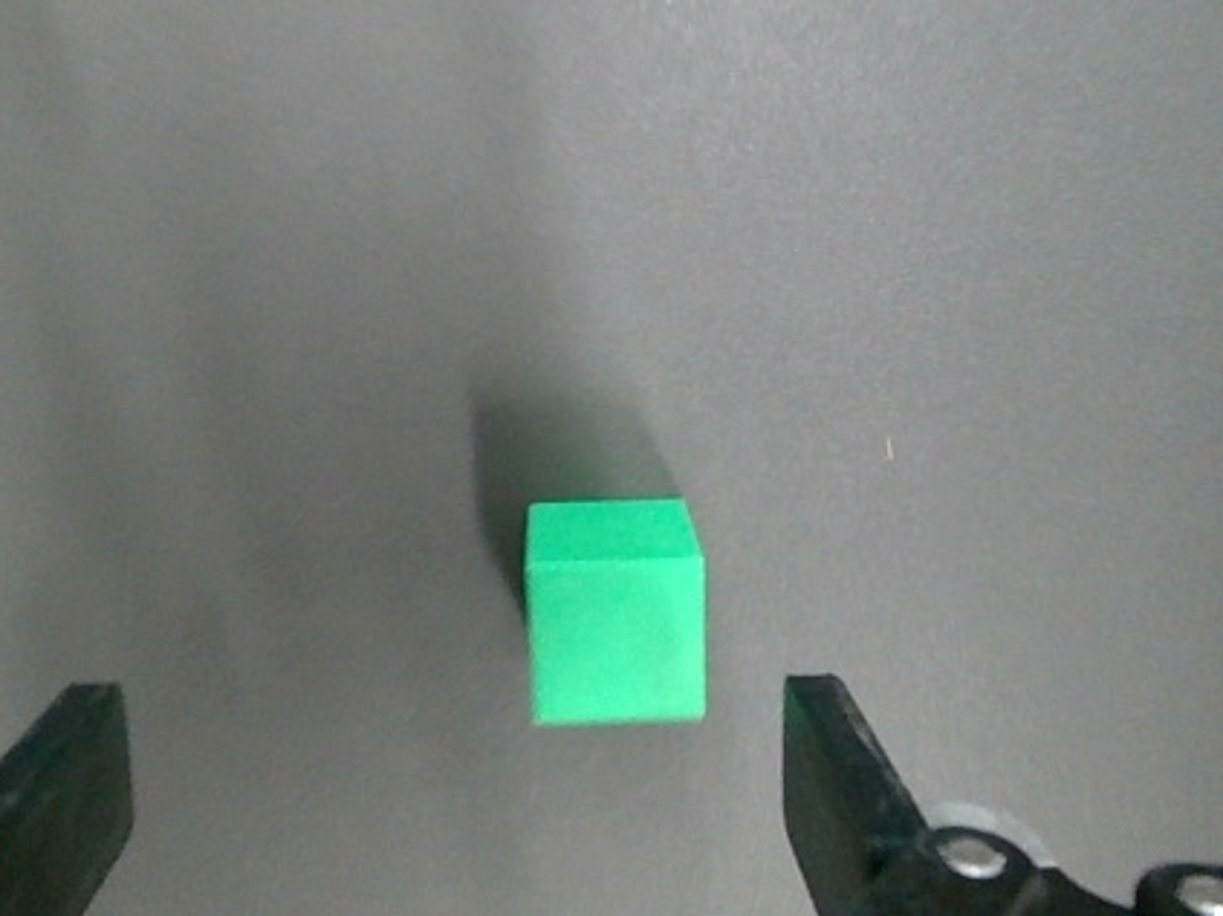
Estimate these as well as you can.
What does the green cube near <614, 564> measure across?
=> 3.5 cm
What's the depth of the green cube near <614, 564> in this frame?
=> 21.9 cm
